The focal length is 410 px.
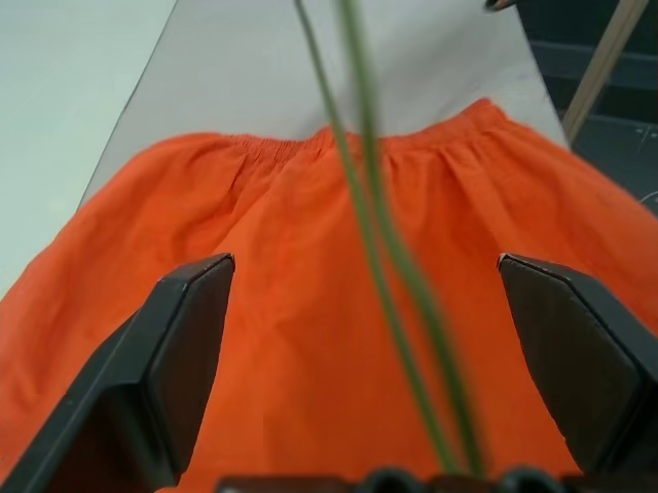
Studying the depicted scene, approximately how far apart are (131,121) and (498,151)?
33.8cm

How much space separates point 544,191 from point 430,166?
0.07 m

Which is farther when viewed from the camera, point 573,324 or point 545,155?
point 545,155

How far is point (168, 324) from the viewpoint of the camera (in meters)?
0.07

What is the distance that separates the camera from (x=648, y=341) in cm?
6.4

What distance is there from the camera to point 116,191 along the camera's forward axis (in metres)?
0.26

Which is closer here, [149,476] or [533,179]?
[149,476]

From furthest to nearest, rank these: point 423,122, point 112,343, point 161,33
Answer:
point 161,33
point 423,122
point 112,343

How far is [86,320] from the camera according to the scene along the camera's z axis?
0.24 meters

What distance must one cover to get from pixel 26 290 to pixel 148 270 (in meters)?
0.07

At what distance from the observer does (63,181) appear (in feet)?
1.19

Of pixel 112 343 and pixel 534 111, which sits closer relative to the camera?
pixel 112 343

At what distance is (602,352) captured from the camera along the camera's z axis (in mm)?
67

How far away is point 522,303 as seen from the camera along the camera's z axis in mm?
94

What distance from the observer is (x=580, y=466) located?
0.07 metres

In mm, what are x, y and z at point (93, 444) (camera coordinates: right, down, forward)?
(-33, 29, 57)

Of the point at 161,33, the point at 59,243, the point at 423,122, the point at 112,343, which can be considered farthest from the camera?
the point at 161,33

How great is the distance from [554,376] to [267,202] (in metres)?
0.20

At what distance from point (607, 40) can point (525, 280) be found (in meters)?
0.75

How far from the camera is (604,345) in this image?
0.07 meters

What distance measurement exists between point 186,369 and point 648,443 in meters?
0.07

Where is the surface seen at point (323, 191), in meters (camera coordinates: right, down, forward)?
(-0.003, -0.033, 0.257)

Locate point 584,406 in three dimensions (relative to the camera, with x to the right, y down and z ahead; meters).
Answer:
(0.046, 0.029, 0.071)
